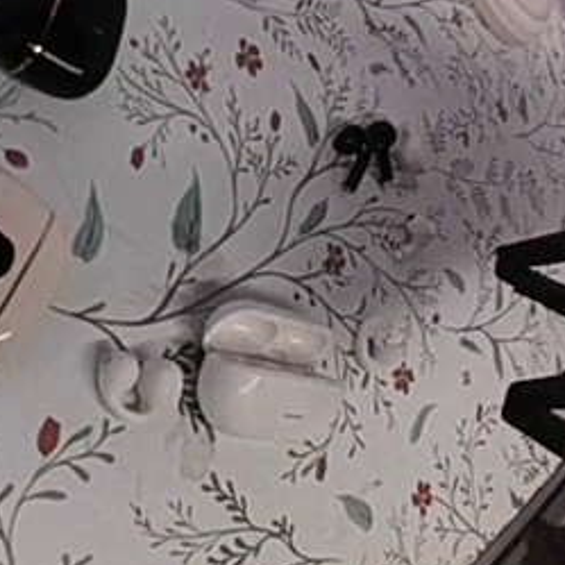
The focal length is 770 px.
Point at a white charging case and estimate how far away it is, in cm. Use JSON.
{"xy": [264, 389], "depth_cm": 25.0}
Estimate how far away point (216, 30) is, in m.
0.315
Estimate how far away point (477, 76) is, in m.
0.504
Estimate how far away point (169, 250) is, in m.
0.269
